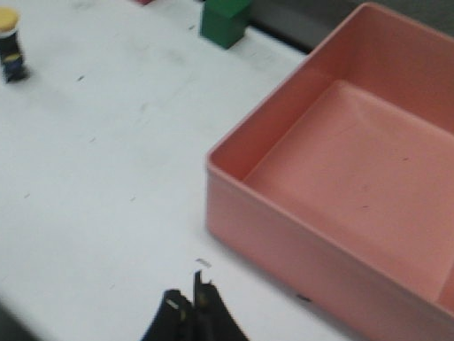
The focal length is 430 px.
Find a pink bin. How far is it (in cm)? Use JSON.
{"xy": [338, 186], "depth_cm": 47.3}
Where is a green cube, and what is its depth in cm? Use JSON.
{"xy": [224, 17], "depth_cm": 56.9}
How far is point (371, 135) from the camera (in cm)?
52.0
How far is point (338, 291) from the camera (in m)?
0.357
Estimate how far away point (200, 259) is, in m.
0.417
